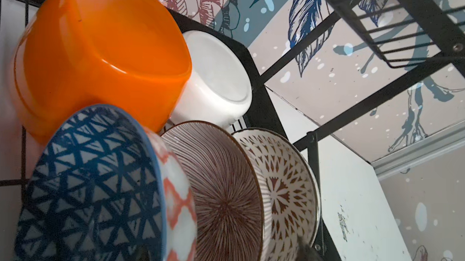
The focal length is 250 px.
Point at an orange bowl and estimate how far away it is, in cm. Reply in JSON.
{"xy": [99, 46], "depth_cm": 13.9}
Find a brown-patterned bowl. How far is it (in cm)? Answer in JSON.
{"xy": [287, 202], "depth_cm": 22.6}
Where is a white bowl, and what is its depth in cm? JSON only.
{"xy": [216, 78], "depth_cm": 25.1}
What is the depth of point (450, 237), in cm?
59.0
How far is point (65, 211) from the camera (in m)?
0.154
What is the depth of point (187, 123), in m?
0.182
